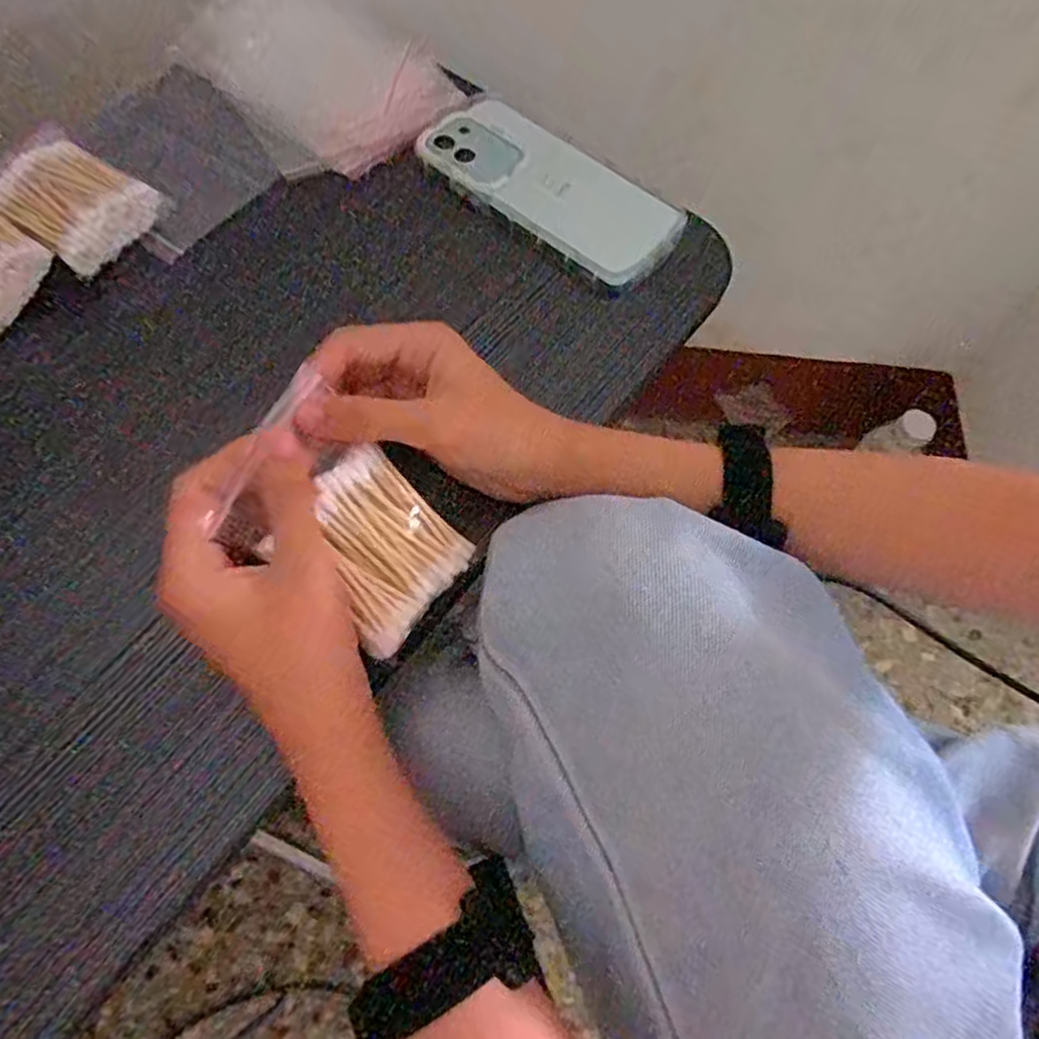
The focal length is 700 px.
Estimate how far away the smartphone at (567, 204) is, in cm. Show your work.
Opposite edges: (434, 123), (662, 261)
True span parallel to the image plane ≈ 16.4 cm
Span in pixels = √((662 - 434)² + (261 - 123)²) = 267 px
Distance from the camera = focal length × true span / span in pixels = 700 × 16.4 / 267 = 43.0 cm
